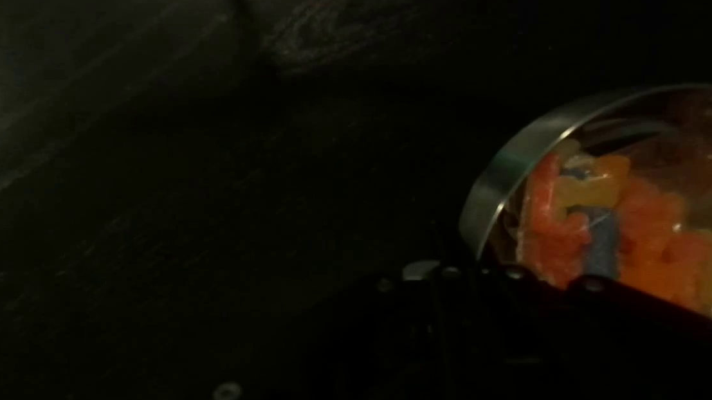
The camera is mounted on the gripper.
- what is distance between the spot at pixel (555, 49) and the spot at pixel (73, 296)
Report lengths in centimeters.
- about 29.2 centimeters
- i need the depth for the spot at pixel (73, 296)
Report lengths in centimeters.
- about 23.3 centimeters
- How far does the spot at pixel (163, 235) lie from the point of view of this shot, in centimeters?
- about 23.8 centimeters
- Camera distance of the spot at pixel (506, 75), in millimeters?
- about 270 millimeters
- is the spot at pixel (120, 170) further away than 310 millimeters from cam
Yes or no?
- no
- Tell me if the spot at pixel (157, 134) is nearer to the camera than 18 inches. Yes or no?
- yes
